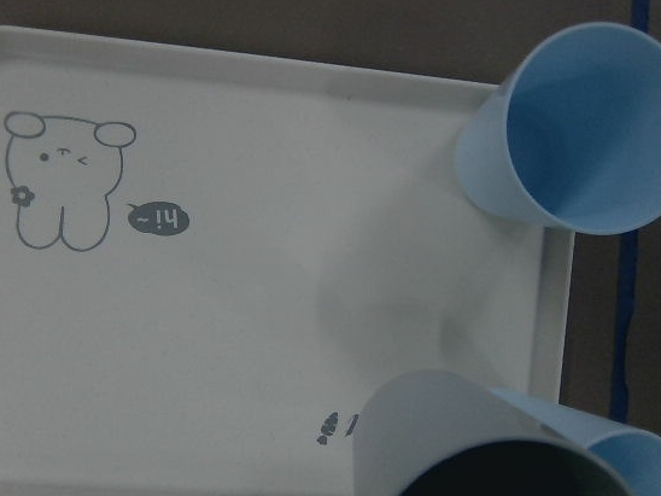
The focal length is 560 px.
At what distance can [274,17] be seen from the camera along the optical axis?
275 millimetres

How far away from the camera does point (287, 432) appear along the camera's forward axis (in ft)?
0.91

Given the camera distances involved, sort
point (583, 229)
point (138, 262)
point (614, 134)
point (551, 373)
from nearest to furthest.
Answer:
1. point (583, 229)
2. point (614, 134)
3. point (138, 262)
4. point (551, 373)

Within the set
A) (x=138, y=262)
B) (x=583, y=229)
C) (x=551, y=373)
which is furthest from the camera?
(x=551, y=373)

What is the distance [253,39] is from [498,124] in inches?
5.25

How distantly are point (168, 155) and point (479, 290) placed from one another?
6.61 inches

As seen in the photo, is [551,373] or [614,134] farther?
[551,373]

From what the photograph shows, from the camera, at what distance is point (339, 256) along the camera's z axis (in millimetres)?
278

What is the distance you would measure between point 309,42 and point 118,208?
0.403 feet

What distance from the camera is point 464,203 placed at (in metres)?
0.28

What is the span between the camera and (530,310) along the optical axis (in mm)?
287

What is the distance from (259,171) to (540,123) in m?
0.14

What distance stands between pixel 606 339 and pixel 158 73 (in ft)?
0.86

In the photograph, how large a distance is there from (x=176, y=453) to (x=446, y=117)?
212mm

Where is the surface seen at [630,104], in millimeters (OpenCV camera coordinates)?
(124, -59, 233)

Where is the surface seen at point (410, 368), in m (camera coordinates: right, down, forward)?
(0.040, 0.061, 0.282)

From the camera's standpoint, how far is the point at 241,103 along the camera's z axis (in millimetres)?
272

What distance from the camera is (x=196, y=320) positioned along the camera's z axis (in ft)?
0.89

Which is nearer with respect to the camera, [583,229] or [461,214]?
[583,229]

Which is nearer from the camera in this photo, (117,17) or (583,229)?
(583,229)

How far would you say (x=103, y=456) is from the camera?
0.877ft

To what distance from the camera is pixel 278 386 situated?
0.28 metres

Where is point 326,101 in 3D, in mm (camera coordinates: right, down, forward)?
(-2, -72, 276)
